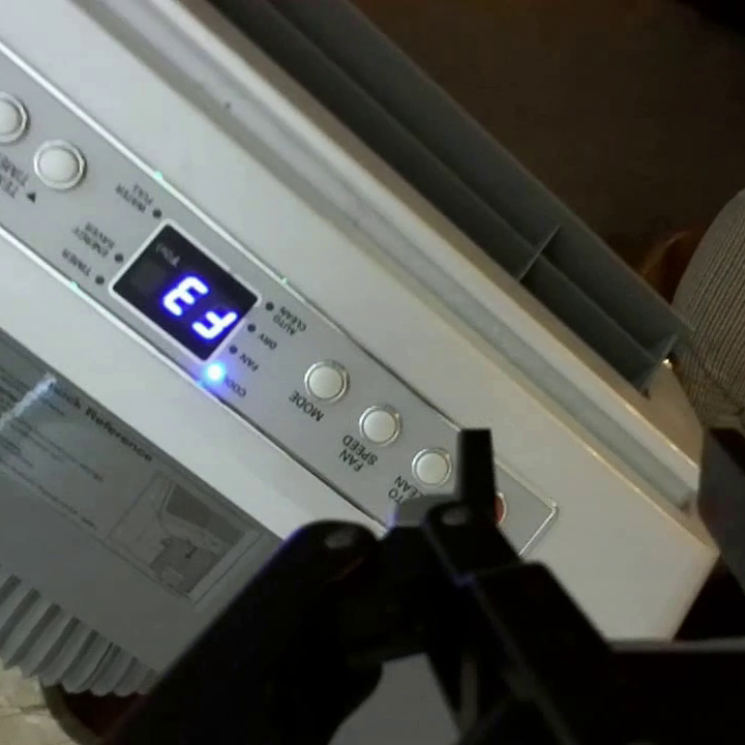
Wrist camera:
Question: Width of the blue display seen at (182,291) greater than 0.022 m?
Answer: Yes.

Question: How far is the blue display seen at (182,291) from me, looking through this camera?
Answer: Depth: 0.265 m.

